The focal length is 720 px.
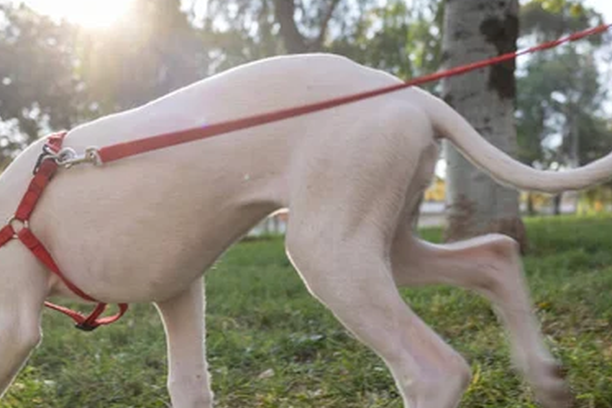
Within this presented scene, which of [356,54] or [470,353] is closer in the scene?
[470,353]

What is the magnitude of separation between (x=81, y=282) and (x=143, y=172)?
0.47m

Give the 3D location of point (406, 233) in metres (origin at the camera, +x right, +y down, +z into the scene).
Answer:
(0.36, 0.11, 2.57)

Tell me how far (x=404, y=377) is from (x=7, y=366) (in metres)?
1.36

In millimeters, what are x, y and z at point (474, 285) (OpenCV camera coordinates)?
(629, 306, 2645)

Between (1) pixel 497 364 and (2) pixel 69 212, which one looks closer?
(2) pixel 69 212

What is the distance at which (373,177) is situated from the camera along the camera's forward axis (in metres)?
2.23

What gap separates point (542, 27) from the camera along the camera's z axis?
36.2m

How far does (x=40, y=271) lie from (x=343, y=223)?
109 cm

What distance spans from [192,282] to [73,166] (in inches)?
22.8

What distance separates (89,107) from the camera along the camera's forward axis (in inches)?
1036

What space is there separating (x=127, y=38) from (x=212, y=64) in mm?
3404

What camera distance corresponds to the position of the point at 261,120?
91.7 inches

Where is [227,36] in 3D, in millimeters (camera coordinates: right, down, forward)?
(-2080, -4408, 19291)

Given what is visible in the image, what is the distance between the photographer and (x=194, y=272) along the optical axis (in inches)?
97.7

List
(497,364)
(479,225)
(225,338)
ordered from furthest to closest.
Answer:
(479,225) > (225,338) > (497,364)

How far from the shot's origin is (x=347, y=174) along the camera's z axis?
7.29 feet

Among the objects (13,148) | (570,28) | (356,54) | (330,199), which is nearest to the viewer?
(330,199)

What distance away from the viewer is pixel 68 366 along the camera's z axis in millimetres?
4296

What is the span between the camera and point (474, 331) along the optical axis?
4299 mm

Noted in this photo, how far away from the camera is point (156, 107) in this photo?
8.30ft

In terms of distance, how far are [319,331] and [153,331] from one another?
129cm

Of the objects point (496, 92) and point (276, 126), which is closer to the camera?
point (276, 126)
